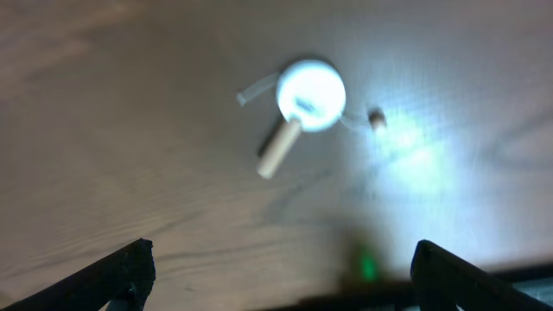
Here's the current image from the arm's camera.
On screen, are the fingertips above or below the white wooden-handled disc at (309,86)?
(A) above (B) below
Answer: B
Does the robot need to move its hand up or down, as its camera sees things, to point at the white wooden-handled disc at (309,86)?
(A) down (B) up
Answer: B
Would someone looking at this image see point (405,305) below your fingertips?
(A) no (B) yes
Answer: B
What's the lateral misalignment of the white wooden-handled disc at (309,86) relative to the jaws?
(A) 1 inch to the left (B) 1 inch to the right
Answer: B
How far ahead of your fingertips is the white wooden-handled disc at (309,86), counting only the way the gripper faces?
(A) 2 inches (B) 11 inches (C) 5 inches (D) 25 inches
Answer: C
